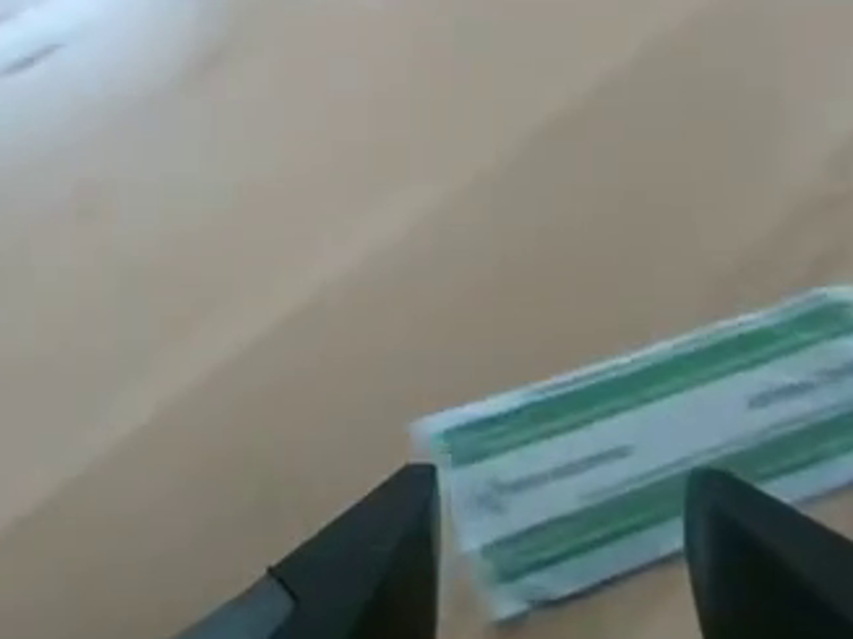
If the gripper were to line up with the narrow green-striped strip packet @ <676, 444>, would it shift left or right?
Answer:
Right
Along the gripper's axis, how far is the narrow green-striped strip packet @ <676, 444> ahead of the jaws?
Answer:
3.7 cm
